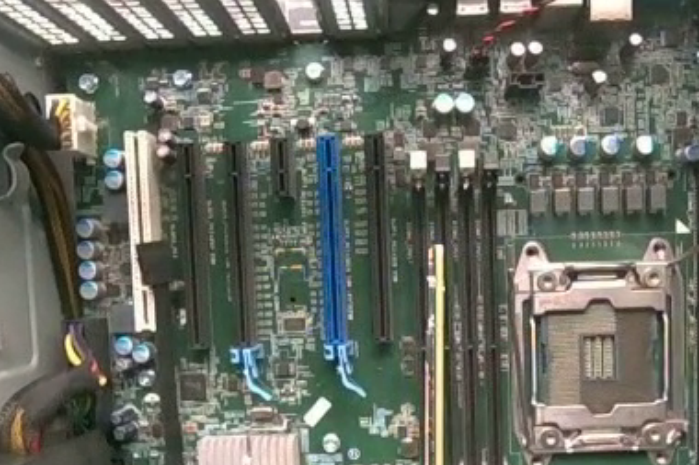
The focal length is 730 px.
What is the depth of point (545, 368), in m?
0.321
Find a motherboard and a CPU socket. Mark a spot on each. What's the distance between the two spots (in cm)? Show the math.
Motherboard: at (468, 309), depth: about 32.1 cm
CPU socket: at (598, 324), depth: about 31.9 cm
Offset across the image: about 5.8 cm
Depth offset = 32.1 - 31.9 = 0.2 cm
Total distance = sqrt(offset across the image^2 + depth offset^2) = sqrt(5.8^2 + 0.2^2) = 5.8 cm
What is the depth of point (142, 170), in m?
0.306
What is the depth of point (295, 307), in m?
0.324
